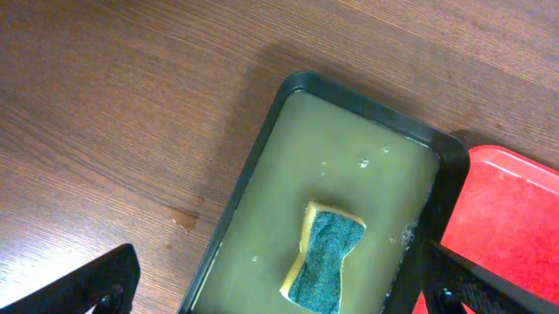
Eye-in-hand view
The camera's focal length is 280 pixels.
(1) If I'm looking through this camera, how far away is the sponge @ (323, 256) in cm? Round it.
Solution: 26 centimeters
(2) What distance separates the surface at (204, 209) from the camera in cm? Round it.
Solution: 28 centimeters
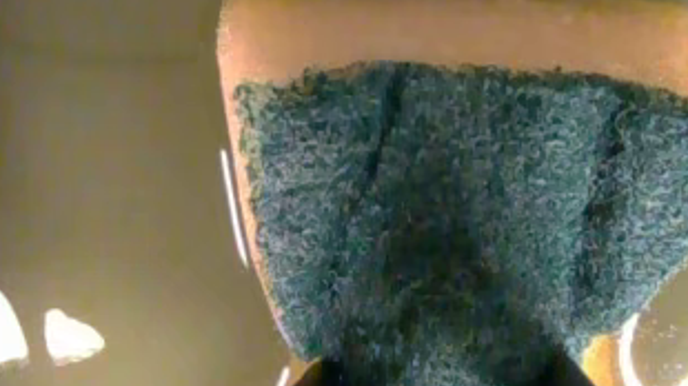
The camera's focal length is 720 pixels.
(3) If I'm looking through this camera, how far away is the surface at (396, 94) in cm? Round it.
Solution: 7 centimeters
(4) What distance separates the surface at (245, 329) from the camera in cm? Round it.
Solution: 11 centimeters
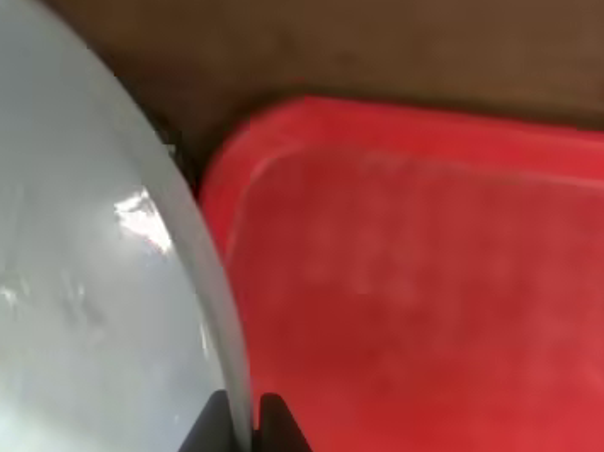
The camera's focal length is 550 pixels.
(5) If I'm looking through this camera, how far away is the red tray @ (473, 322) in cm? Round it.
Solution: 22 centimeters
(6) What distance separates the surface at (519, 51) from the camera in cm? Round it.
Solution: 24 centimeters
